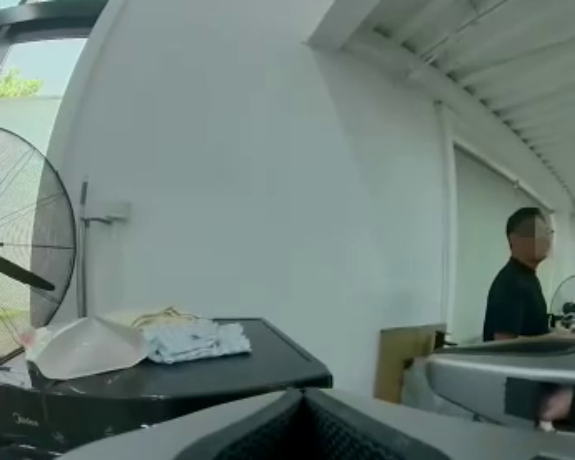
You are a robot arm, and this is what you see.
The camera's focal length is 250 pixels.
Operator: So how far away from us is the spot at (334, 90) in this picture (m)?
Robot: about 1.355 meters
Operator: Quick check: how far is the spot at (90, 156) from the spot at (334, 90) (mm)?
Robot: about 1246 millimeters
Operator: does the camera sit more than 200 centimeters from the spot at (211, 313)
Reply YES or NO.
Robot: NO
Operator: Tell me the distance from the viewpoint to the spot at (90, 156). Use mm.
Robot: about 877 millimeters
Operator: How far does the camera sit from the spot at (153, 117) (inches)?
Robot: about 38.9 inches
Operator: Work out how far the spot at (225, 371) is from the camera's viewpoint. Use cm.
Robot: about 35.8 centimeters
